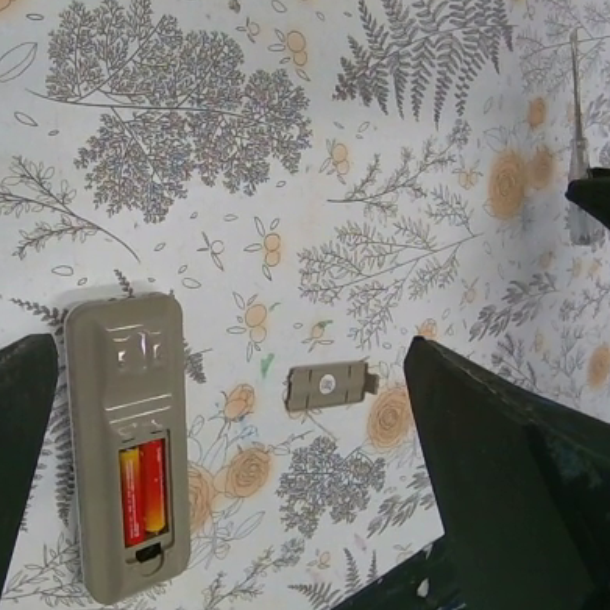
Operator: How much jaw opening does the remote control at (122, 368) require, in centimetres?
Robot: 4.7 centimetres
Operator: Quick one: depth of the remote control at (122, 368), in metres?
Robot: 0.241 metres
